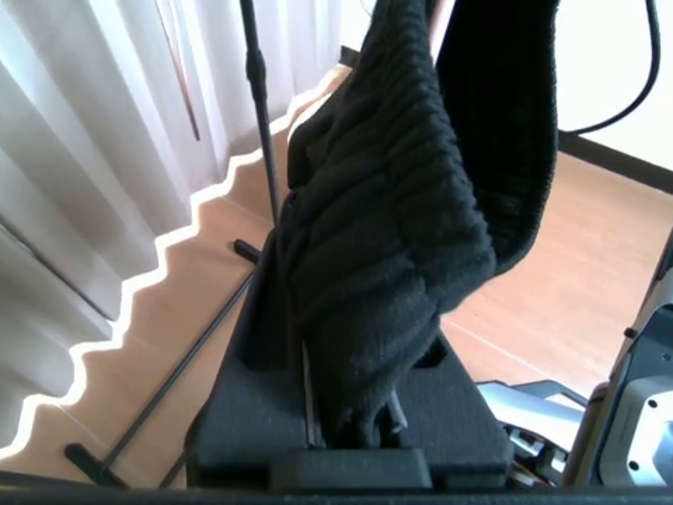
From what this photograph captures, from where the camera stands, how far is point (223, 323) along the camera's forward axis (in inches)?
52.44

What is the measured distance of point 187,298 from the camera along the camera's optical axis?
1.366m

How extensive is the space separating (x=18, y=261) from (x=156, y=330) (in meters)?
0.477

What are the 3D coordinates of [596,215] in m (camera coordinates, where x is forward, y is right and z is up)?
(1.559, 0.837, 0.121)

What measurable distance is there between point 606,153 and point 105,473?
1.812 m

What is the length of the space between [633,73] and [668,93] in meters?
0.107

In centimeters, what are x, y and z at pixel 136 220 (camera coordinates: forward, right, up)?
(119.9, -55.0, 8.7)

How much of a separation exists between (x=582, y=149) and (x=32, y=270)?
1713 mm

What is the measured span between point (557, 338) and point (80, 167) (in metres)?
1.325

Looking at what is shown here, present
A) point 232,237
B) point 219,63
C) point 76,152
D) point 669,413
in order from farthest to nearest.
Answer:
1. point 232,237
2. point 219,63
3. point 76,152
4. point 669,413

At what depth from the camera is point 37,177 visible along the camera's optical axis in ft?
2.820

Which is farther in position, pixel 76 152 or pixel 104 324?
pixel 104 324

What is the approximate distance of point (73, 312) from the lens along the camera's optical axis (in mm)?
1140

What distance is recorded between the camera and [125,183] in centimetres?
108.9

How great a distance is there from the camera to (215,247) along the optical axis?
1451mm

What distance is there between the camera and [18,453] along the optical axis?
3.710 feet

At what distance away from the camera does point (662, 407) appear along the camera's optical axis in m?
0.441

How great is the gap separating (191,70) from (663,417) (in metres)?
1.072

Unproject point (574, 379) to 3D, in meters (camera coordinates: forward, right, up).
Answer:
(1.297, 0.640, -0.345)

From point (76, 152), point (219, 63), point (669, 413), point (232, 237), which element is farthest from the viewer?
point (232, 237)

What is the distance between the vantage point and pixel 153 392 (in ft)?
4.042

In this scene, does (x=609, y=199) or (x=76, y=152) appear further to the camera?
(x=609, y=199)

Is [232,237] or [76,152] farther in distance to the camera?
[232,237]
